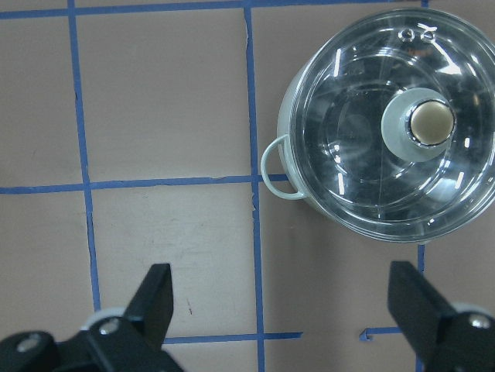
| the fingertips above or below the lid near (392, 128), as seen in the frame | Below |
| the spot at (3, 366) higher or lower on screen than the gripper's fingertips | Lower |
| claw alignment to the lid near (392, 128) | Right by 11.3 centimetres, then up by 5.3 centimetres |
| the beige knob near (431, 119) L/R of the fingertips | Right |
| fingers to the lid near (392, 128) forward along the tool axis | 19.5 centimetres |
